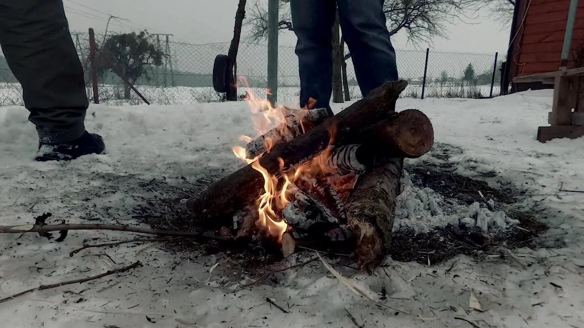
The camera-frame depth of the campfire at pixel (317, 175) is 4 ft.
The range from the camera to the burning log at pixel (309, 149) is 4 ft.
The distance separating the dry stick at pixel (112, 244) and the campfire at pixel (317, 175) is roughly 2 ft.
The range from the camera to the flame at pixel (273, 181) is 4 ft.
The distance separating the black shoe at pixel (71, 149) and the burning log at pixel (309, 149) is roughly 4 ft.
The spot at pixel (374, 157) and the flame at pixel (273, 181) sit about 1 ft from each other.
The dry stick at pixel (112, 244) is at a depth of 4 ft.
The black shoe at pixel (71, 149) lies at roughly 6 ft from the camera.
